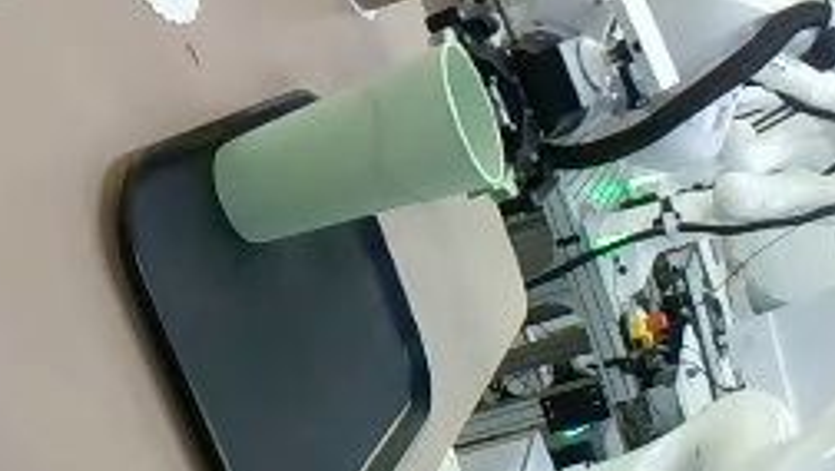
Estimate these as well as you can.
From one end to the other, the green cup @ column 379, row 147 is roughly 172mm.
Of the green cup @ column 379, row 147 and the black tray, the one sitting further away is the black tray.
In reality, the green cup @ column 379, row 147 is 71mm wide.
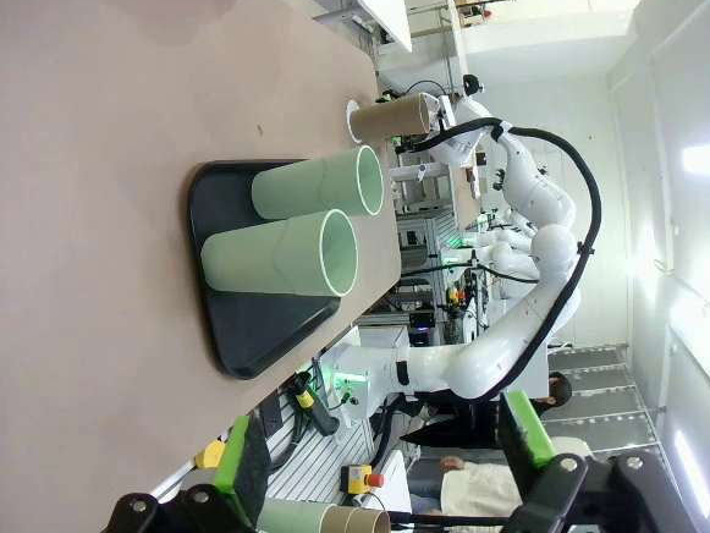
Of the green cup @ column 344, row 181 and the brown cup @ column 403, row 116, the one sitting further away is the brown cup.
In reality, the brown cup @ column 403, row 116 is 79mm wide.
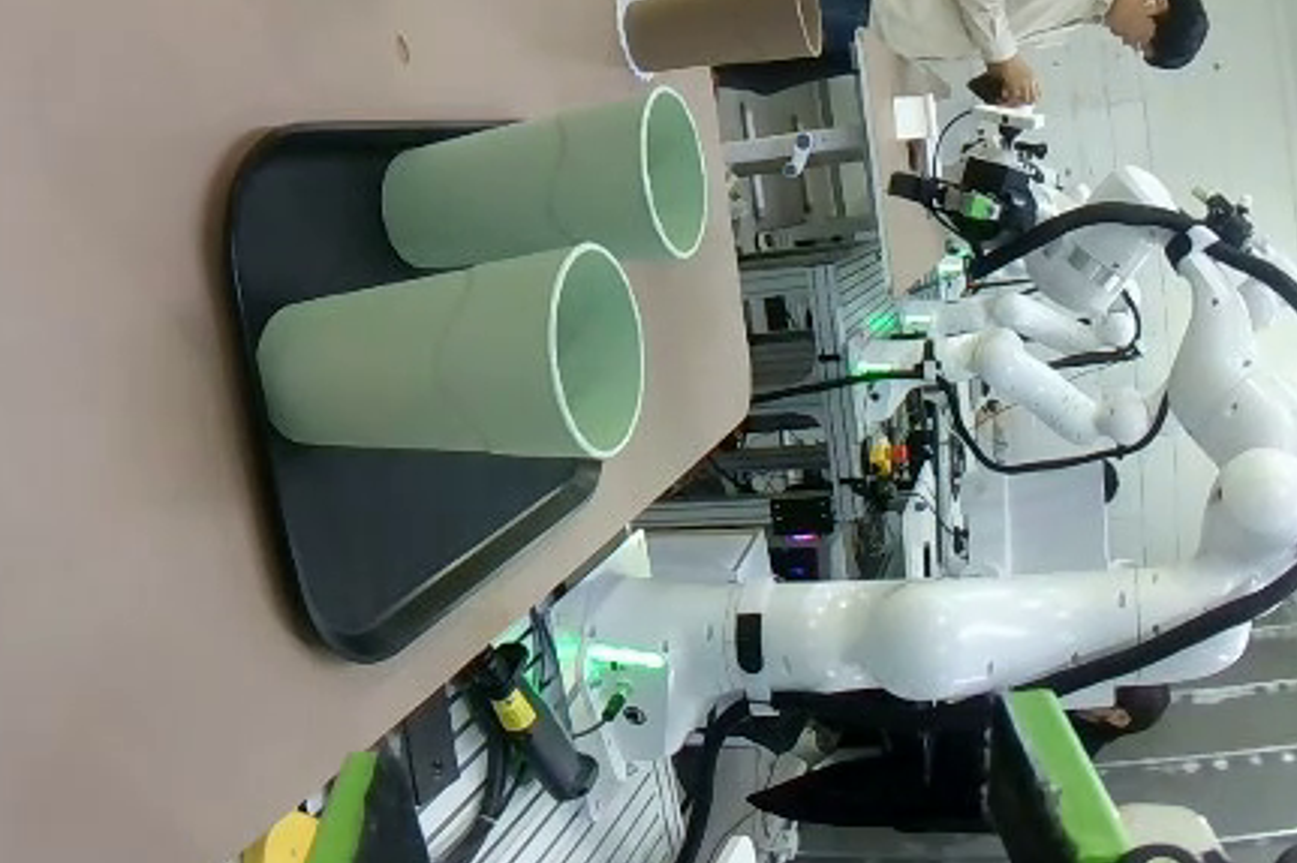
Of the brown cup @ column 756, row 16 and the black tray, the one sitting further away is the brown cup.
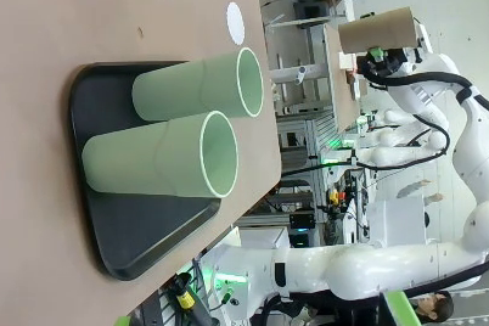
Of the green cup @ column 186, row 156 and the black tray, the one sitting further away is the black tray.
